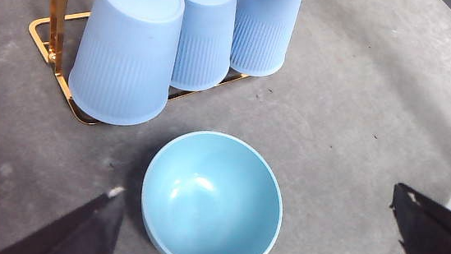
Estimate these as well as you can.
How far does the hand need to go straight ahead to be even with the bowl at (213, 200) in inches? Just the number. Answer: 7.7
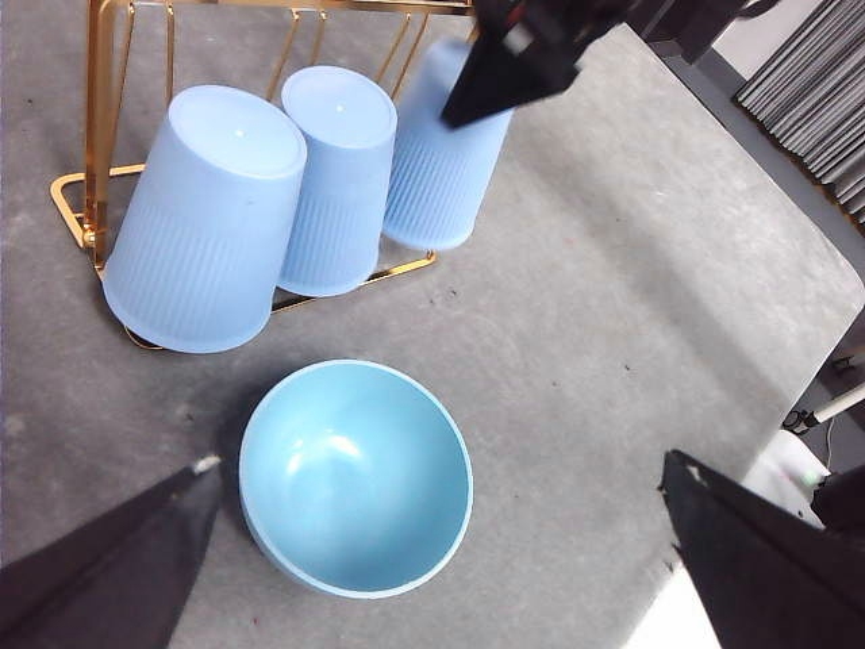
How far does the hand need to go straight ahead to be even with the bowl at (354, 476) in inches? Just the number. Answer: 7.6
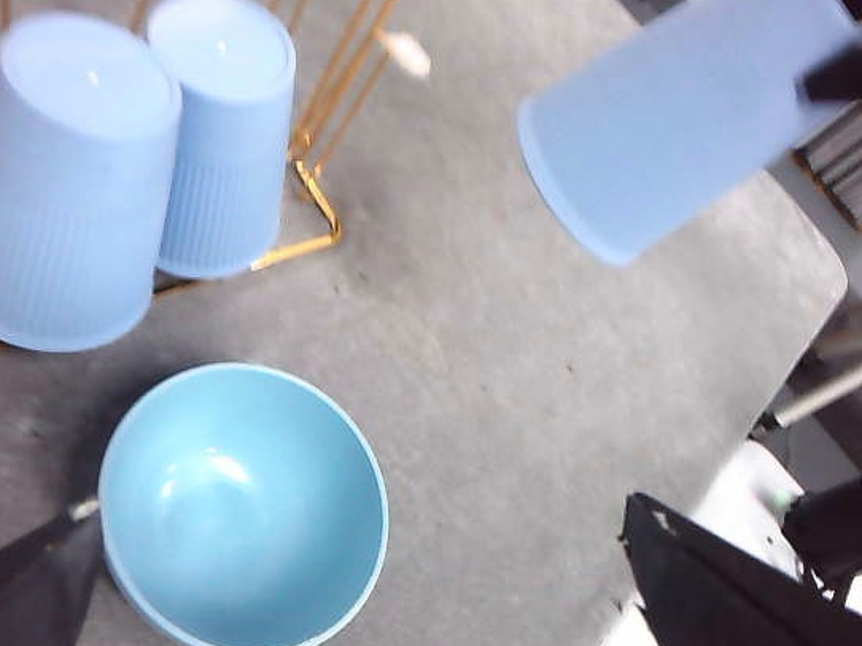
How far does the hand need to go straight ahead to be even with the bowl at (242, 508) in inches? Just the number. Answer: 7.2
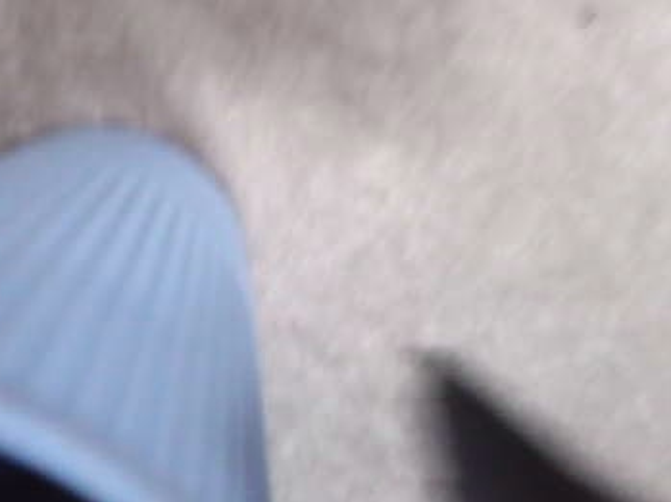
How far does the hand need to go straight ahead to be even with the cup at (49, 304) in inches? Just the number. Answer: 0.3
